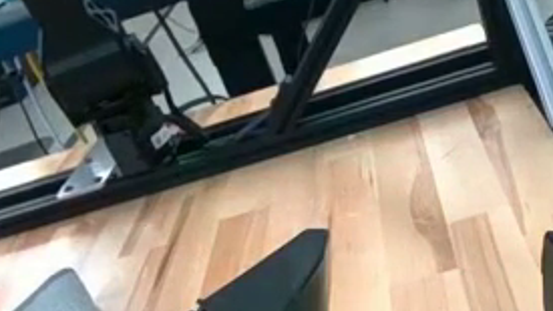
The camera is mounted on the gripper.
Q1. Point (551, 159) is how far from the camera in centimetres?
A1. 44 cm

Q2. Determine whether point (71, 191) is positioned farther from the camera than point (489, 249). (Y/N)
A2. Y

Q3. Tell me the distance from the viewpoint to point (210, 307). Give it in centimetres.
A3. 8 cm

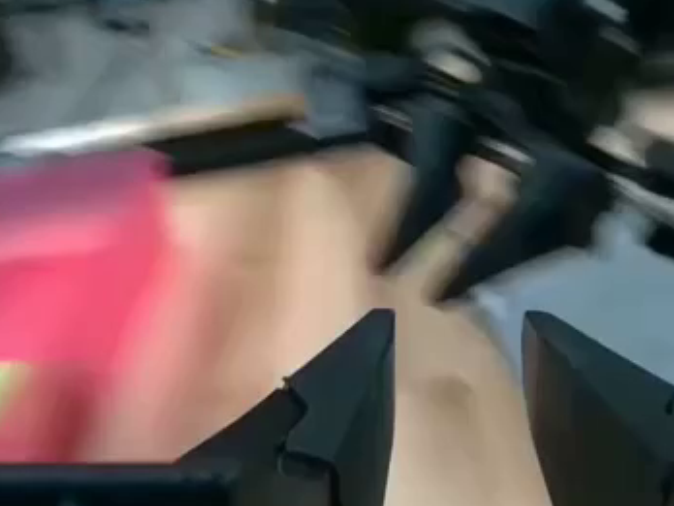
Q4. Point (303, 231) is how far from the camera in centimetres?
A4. 44 cm

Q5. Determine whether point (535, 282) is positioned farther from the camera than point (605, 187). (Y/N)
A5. Y

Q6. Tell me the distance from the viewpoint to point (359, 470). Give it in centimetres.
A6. 7 cm

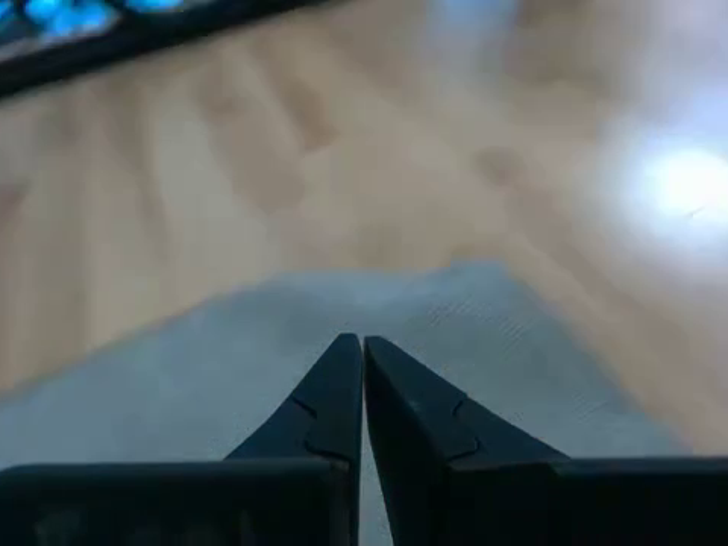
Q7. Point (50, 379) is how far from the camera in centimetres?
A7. 21 cm

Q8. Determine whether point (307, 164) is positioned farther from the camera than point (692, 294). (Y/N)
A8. Y

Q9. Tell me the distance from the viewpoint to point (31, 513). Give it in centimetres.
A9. 3 cm

